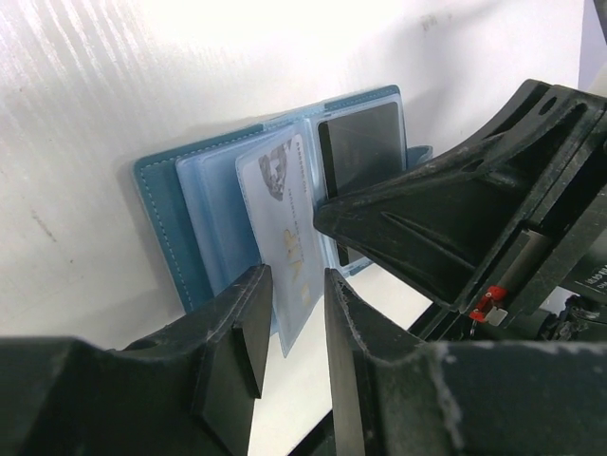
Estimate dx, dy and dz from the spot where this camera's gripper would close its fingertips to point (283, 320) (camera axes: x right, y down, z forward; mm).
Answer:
(-7, 25, 21)

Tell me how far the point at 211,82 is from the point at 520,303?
0.514 feet

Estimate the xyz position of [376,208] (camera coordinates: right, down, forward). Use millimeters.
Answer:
(32, -11, 174)

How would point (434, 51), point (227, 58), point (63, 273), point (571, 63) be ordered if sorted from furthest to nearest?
point (571, 63) > point (434, 51) > point (227, 58) > point (63, 273)

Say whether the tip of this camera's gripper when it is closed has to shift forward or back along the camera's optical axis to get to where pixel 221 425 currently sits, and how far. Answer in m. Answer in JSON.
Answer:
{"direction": "back", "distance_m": 0.078}

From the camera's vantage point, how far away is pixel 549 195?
136 millimetres

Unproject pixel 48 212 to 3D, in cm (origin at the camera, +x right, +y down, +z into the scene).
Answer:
(-8.8, -0.7, 12.5)

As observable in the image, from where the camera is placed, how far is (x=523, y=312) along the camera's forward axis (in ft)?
0.506

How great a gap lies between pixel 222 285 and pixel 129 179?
5.6 centimetres

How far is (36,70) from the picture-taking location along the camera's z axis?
0.115 m

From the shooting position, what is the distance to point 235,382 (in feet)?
0.279

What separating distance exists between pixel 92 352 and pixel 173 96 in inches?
5.07

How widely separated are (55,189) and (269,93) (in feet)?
0.312

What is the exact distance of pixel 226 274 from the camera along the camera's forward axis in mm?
157

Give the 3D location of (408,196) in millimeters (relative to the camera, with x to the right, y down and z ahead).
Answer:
(45, -16, 166)

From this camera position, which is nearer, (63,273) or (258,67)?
(63,273)

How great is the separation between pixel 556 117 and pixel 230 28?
129 millimetres

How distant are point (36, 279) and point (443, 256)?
0.524 ft

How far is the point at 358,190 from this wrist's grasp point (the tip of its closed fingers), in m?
0.060

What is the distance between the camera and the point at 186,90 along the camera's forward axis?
0.146 meters

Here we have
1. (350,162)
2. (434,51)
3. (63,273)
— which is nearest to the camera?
(63,273)

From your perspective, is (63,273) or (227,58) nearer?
(63,273)

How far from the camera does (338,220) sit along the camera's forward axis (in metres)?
0.184

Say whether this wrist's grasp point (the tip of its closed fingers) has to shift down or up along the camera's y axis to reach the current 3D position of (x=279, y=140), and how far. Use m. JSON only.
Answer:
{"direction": "up", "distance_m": 0.055}

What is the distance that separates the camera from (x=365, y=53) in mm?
202

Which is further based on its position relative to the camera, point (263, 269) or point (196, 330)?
point (263, 269)

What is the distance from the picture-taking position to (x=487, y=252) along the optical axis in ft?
0.511
